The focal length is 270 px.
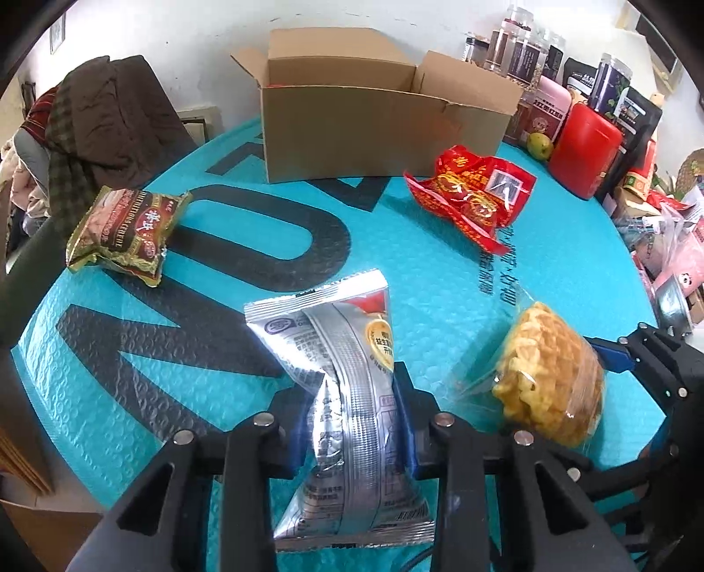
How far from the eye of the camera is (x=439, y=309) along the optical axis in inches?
6.17

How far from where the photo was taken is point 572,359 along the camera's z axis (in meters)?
0.101

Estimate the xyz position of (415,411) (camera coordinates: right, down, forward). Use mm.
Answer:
(21, 38, 83)

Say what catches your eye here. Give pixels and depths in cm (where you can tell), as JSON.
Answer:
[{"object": "round table", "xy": [440, 281], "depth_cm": 16.9}, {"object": "white wall", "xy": [175, 39]}]

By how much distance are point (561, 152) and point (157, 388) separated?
563 mm

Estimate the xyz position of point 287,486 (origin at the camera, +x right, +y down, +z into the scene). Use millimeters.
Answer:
(-28, 84, 96)

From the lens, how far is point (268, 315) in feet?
0.359

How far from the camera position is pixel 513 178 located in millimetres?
176

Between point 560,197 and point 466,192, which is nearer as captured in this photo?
point 466,192

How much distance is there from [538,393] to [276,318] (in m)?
0.121

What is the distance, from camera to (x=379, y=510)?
0.247 ft

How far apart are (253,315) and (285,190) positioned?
136 millimetres

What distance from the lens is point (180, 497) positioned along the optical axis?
0.138ft

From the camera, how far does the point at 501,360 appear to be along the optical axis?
11.4 centimetres

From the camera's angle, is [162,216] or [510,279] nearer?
[162,216]

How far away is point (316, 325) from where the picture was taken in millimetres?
102

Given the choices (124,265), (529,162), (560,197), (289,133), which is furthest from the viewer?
(529,162)

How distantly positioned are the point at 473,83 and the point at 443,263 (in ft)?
0.815
